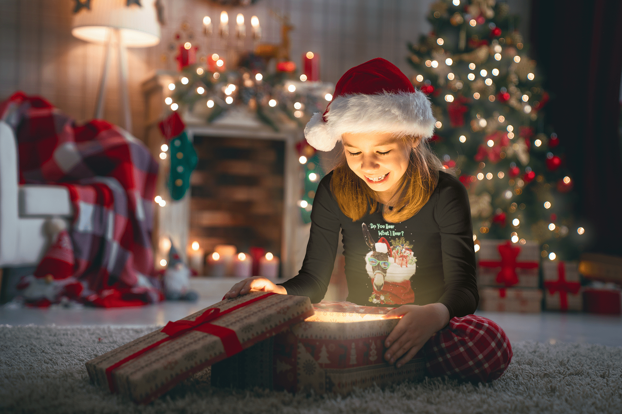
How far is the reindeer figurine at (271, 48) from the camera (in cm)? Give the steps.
Endpoints: (285, 15), (269, 58)
True span ≈ 25.4 cm
Span in the image = sqrt((285 - 269)^2 + (58 - 15)^2) = 46 px
Focal length ≈ 560 px
Depth = focal length * true span / span in the image = 560 * 25.4 / 46 = 309.2 cm
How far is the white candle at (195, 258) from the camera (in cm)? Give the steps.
Endpoints: (194, 241), (198, 275)
True span ≈ 17.6 cm
Span in the image = sqrt((198 - 194)^2 + (275 - 241)^2) = 34 px
Depth = focal length * true span / span in the image = 560 * 17.6 / 34 = 289.9 cm
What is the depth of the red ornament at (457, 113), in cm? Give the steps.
Endpoints: (460, 95), (460, 126)
True span ≈ 15.8 cm
Span in the image = 126 - 95 = 31 px
Depth = focal length * true span / span in the image = 560 * 15.8 / 31 = 285.4 cm
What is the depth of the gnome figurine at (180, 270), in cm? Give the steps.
Endpoints: (171, 245), (191, 300)
True span ≈ 25.9 cm
Span in the image = sqrt((191 - 171)^2 + (300 - 245)^2) = 59 px
Depth = focal length * true span / span in the image = 560 * 25.9 / 59 = 245.8 cm
